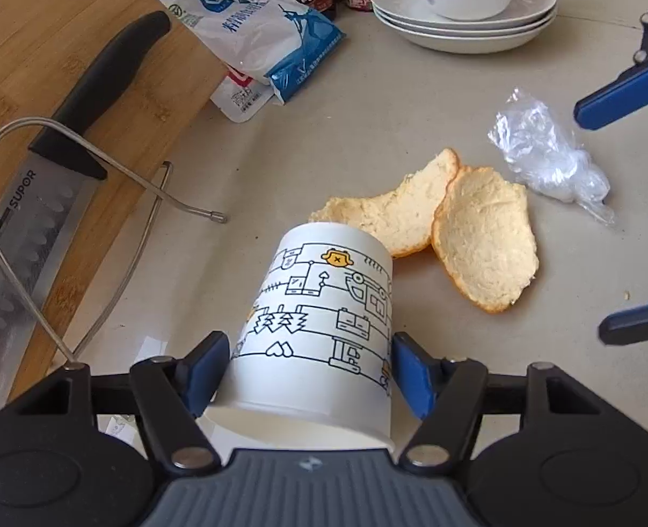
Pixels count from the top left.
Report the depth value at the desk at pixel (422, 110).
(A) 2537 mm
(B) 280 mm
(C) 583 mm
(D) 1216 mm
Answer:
(B)
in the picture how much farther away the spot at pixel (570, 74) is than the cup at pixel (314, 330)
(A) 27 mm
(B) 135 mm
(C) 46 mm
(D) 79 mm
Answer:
(B)
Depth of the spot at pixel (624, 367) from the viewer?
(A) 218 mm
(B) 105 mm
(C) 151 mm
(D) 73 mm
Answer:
(C)
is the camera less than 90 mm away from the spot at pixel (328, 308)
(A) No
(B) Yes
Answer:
(A)
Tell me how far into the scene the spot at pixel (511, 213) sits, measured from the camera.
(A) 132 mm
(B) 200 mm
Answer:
(B)
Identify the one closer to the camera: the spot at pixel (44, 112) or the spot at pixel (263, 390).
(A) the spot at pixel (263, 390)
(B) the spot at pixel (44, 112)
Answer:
(A)
